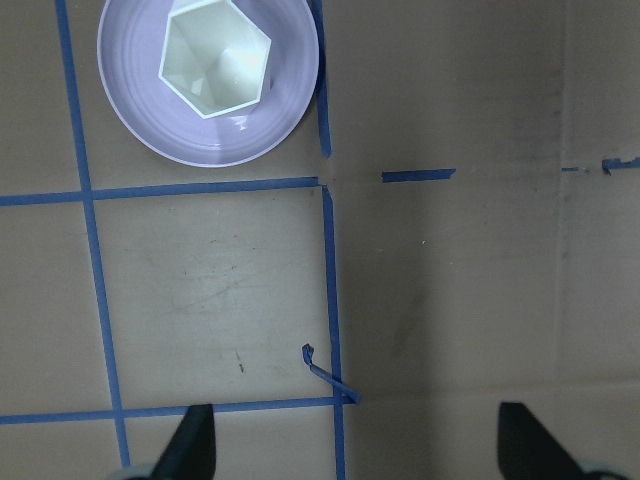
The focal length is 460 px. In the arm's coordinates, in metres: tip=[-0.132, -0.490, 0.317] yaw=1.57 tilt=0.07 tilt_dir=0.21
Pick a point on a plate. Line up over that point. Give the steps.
Plate: pixel (274, 130)
Spot straight below the gripper: (330, 243)
Gap right in the image: about -0.053 m
Gap up in the image: about 0.113 m
Image right, in the arm's axes = (cos(yaw), sin(yaw)) = (cos(1.57), sin(1.57)) = (0.001, 1.000)
Image up, in the arm's axes = (-sin(yaw), cos(yaw)) = (-1.000, 0.001)
Move = gap right * image right + gap up * image up = -0.053 * (0.001, 1.000) + 0.113 * (-1.000, 0.001) = (-0.113, -0.053) m
Target = tip + move = (-0.132, -0.490) + (-0.113, -0.053) = (-0.245, -0.543) m
Length of the move = sqrt((-0.113)^2 + (-0.053)^2) = 0.125 m
Lined up already (within 0.02 m)? 0.125 >= 0.02, so no
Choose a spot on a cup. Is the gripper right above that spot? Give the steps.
Cup: pixel (215, 66)
Spot straight below the gripper: (330, 243)
Gap right in the image: about -0.108 m
Gap up in the image: about 0.174 m
Image right, in the arm's axes = (cos(yaw), sin(yaw)) = (cos(1.57), sin(1.57)) = (0.001, 1.000)
Image up, in the arm's axes = (-sin(yaw), cos(yaw)) = (-1.000, 0.001)
Move = gap right * image right + gap up * image up = -0.108 * (0.001, 1.000) + 0.174 * (-1.000, 0.001) = (-0.174, -0.108) m
Target = tip + move = (-0.132, -0.490) + (-0.174, -0.108) = (-0.306, -0.598) m
Length of the move = sqrt((-0.174)^2 + (-0.108)^2) = 0.205 m
Lined up (within 0.02 m)? 0.205 >= 0.02, so no
